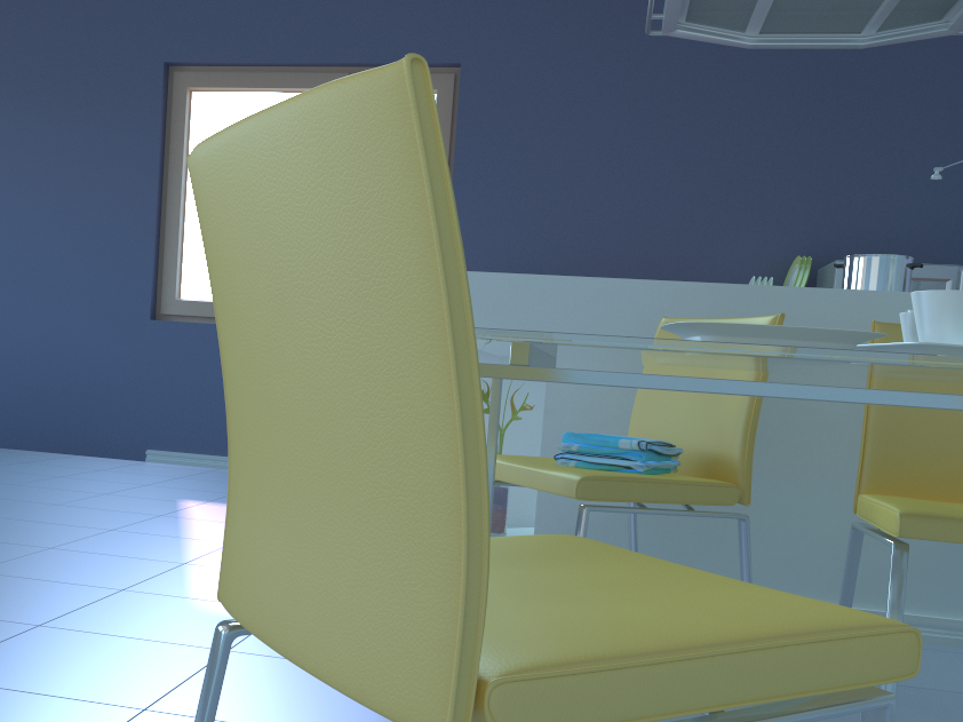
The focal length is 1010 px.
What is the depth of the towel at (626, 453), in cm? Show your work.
Endpoints: (560, 449), (682, 452)
Physical span ≈ 24.1 cm
Span in the image = √((682 - 560)² + (452 - 449)²) = 122 px
Depth = focal length × physical span / span in the image = 1010 × 24.1 / 122 = 199.5 cm
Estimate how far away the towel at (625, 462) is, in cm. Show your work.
Endpoints: (554, 460), (677, 467)
Physical span ≈ 24.3 cm
Span in the image = √((677 - 554)² + (467 - 460)²) = 123 px
Depth = focal length × physical span / span in the image = 1010 × 24.3 / 123 = 199.5 cm
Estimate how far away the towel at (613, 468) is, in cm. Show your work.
Endpoints: (559, 465), (678, 467)
Physical span ≈ 23.5 cm
Span in the image = √((678 - 559)² + (467 - 465)²) = 119 px
Depth = focal length × physical span / span in the image = 1010 × 23.5 / 119 = 199.5 cm
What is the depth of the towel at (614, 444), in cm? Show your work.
Endpoints: (562, 442), (681, 449)
Physical span ≈ 23.7 cm
Span in the image = √((681 - 562)² + (449 - 442)²) = 119 px
Depth = focal length × physical span / span in the image = 1010 × 23.7 / 119 = 201.2 cm
